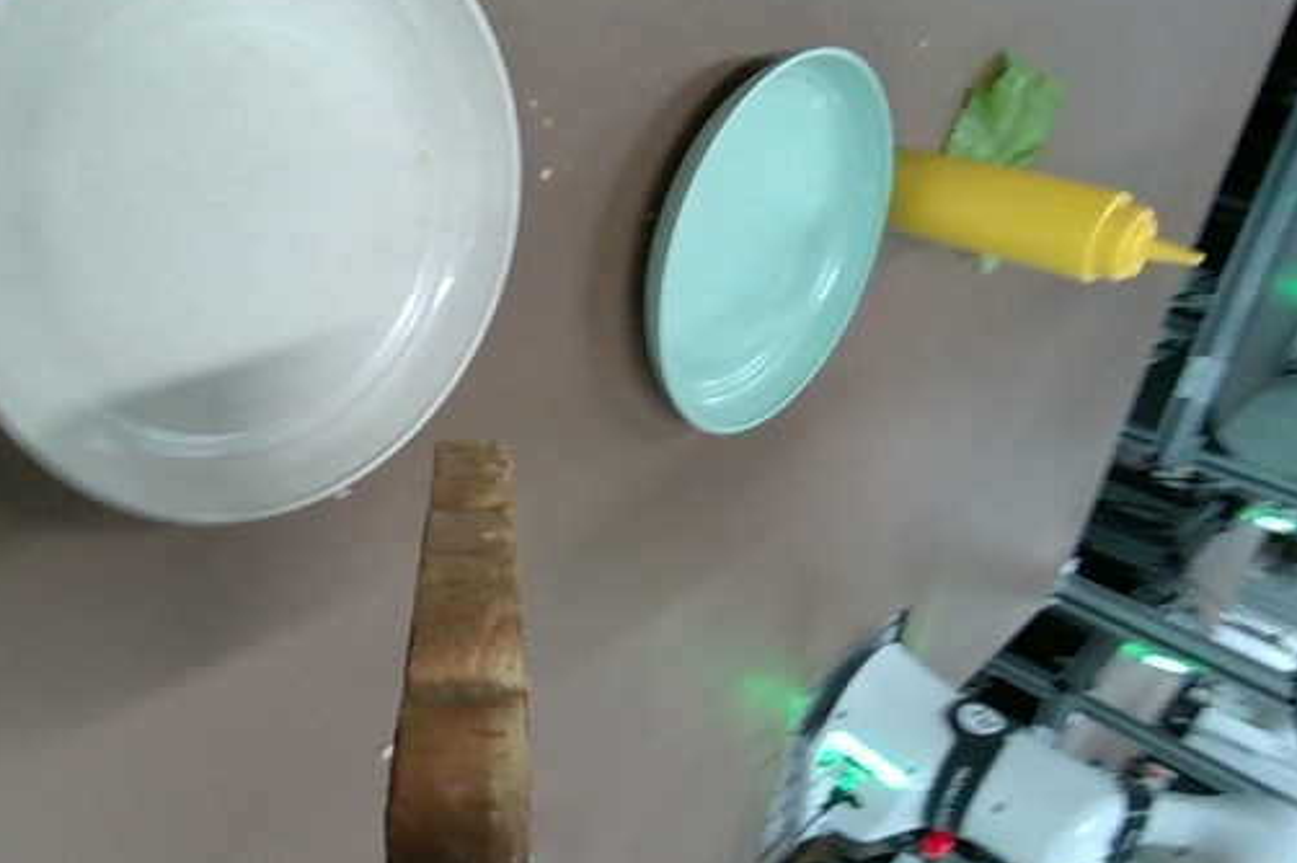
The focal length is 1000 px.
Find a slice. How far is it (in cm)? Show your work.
Position in the image: (461, 719)
Edges: (404, 700), (525, 700)
Span in the image = 525 - 404 = 121 px
True span ~ 1.6 cm
Distance from the camera = focal length * true span / span in the image = 1000 * 1.6 / 121 = 13.2 cm
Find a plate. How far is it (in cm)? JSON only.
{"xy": [81, 270], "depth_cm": 28.9}
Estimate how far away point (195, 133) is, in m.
0.298
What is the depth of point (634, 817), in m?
0.753
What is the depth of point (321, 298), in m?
0.354
